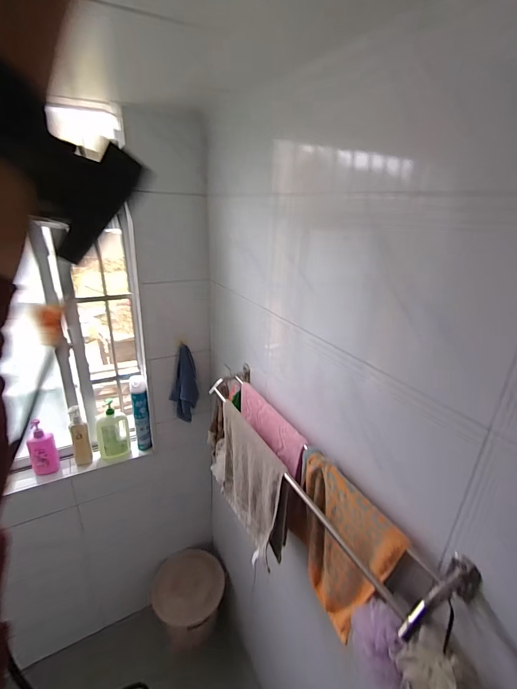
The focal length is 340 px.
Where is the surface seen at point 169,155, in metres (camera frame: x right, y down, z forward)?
(-0.299, -0.631, 1.120)

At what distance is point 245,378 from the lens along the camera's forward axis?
113.9cm

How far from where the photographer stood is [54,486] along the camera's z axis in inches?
55.13

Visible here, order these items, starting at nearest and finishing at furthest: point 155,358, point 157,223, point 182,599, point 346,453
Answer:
point 346,453
point 157,223
point 155,358
point 182,599

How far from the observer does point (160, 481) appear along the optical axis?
1630mm

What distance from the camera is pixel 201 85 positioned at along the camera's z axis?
3.314ft

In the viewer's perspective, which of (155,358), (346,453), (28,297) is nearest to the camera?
(28,297)

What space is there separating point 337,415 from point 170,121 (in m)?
1.026

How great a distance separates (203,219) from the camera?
1255 mm

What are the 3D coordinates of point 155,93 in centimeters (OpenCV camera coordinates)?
(-30.7, -74.9, 100.2)

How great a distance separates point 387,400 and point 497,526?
0.769 ft

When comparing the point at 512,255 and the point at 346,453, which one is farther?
the point at 346,453

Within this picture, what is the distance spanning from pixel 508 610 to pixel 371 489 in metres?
0.260

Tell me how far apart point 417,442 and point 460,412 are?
4.28 inches

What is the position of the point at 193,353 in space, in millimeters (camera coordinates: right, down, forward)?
(-273, 38, 1416)

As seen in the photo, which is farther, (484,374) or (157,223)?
(157,223)

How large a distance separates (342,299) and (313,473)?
395 mm

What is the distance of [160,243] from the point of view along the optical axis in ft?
4.048

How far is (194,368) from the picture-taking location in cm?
138.8

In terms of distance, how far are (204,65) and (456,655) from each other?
1.444 metres

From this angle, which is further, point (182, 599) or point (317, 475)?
point (182, 599)

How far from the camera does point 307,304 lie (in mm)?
814

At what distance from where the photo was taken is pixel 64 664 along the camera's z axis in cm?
141.9
